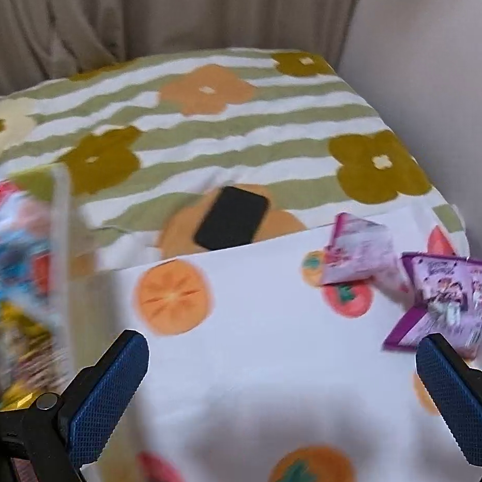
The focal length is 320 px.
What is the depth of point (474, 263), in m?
0.329
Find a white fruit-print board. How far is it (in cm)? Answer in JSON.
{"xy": [299, 458], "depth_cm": 25.8}
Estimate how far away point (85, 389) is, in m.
0.070
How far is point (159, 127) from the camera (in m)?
0.729
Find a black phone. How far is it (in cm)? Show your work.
Location: (236, 213)
Endpoints: (209, 209), (255, 233)
Size in pixels = sqrt((255 - 209)^2 + (233 - 209)^2) = 52 px
Actual size: about 10.4 cm
Depth = focal length * actual size / size in pixels = 320 * 10.4 / 52 = 64.0 cm
